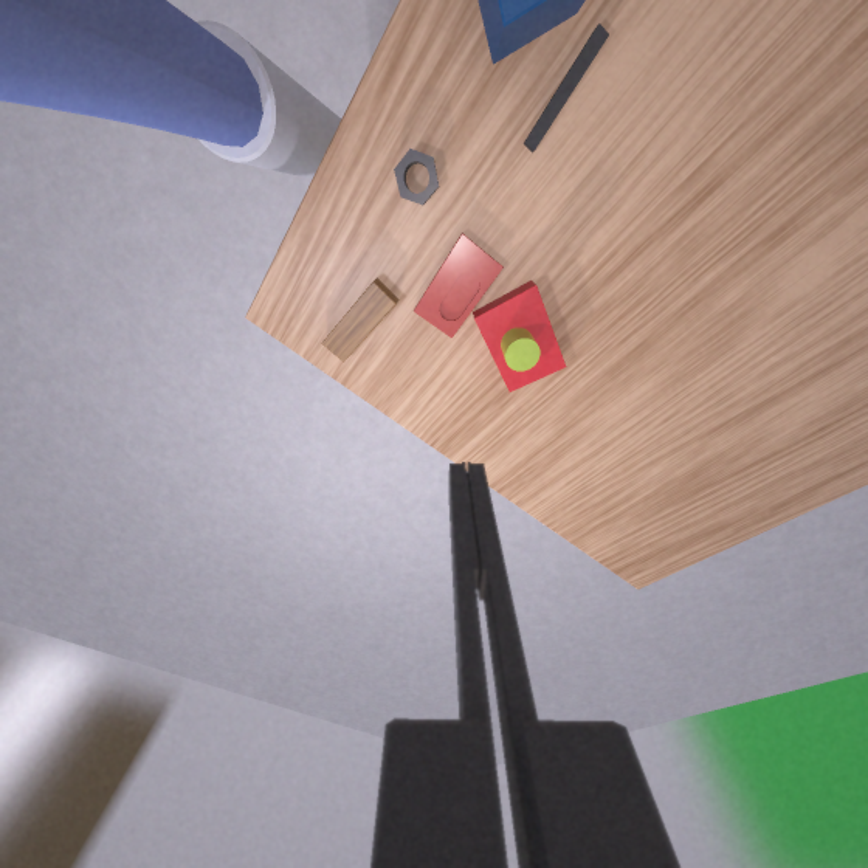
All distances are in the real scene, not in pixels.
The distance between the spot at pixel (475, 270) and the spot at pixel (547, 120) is 5.3 inches.
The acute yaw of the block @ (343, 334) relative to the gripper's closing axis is 45°.
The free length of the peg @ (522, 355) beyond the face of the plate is 1.6 inches.
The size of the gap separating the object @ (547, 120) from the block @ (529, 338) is 4.5 inches.
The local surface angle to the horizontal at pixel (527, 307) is 0°.
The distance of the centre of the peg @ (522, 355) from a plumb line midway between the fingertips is 3.8 inches.
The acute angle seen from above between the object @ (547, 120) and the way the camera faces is 30°.
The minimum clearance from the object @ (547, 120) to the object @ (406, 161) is 3.3 inches.
